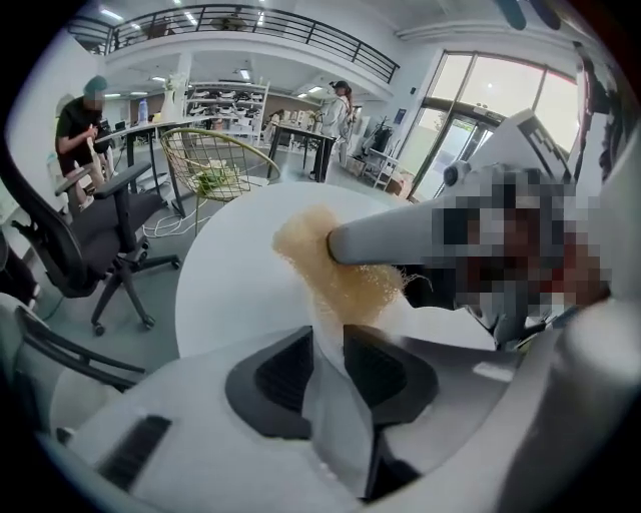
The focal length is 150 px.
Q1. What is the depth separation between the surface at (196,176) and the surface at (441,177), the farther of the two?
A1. 2.10 m

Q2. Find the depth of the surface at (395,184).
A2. 3.06 m

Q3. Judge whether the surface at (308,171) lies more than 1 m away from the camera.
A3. Yes

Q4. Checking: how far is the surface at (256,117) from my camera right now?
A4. 2.69 m

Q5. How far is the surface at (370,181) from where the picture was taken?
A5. 3.30 m

